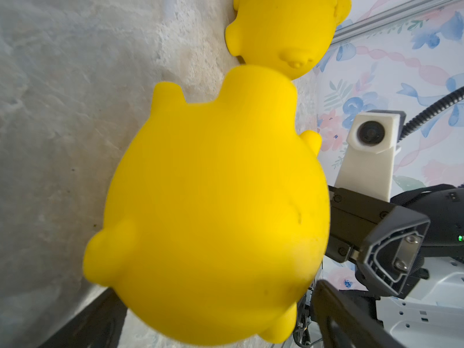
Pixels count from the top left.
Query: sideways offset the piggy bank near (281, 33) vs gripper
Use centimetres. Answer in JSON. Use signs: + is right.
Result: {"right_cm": 5.4}
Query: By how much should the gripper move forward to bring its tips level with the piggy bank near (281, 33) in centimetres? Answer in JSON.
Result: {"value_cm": 14.8}
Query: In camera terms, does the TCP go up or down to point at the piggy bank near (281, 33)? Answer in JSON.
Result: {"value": "up"}
